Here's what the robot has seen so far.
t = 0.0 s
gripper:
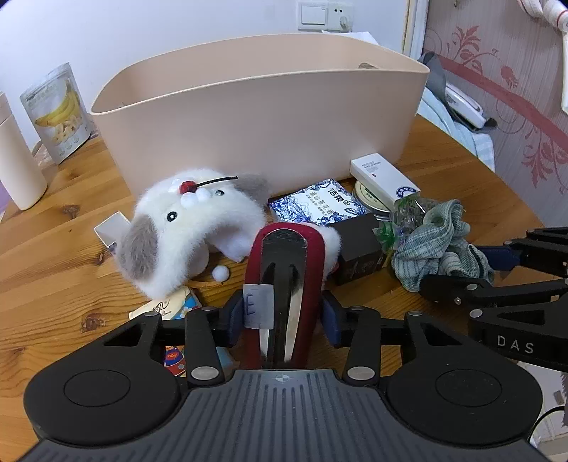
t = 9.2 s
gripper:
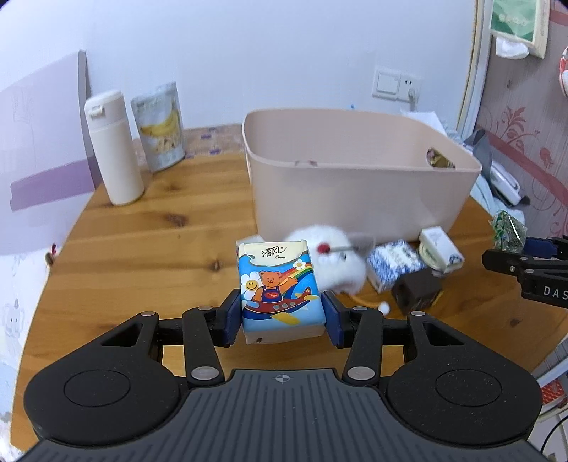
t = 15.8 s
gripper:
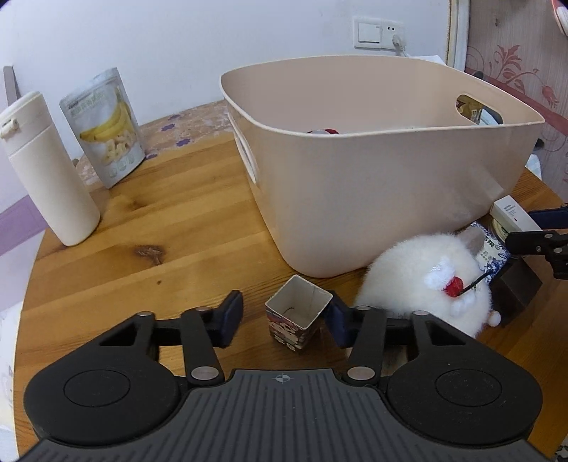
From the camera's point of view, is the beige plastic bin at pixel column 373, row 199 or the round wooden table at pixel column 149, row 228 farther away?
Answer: The round wooden table
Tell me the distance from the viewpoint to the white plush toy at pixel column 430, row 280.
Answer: 4.2 in
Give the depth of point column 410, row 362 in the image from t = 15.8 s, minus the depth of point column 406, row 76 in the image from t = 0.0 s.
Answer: -4.2 in
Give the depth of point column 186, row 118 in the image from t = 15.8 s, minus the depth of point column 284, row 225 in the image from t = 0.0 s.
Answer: 12.8 in
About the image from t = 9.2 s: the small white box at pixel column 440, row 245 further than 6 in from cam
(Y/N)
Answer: Y
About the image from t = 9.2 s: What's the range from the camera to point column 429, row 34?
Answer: 21.2 in
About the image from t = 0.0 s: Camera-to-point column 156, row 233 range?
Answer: 5.4 in
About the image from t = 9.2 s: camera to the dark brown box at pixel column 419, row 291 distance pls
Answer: 8.9 in
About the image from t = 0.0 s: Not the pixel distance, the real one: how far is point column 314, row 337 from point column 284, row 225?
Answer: 3.0 in
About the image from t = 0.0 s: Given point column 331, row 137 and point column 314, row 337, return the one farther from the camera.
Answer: Point column 331, row 137
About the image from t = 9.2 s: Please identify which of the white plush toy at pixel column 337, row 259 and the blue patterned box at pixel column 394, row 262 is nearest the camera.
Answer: The white plush toy
